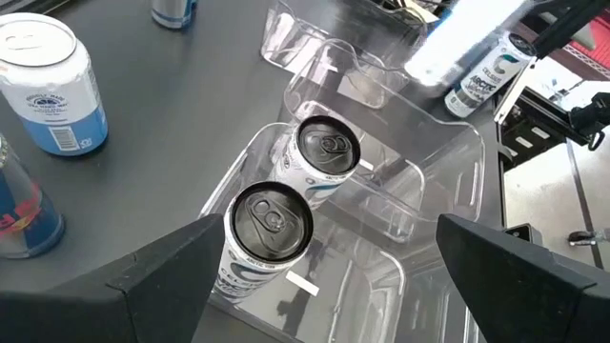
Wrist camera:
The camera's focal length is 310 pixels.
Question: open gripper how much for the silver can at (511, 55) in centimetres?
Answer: 5.6 centimetres.

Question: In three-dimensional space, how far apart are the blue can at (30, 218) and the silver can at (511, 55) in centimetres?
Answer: 63.7 centimetres.

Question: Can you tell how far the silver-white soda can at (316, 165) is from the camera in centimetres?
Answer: 22.5 centimetres.

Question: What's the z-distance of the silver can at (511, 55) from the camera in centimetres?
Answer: 49.1 centimetres.

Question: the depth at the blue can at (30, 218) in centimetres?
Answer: 23.1 centimetres.

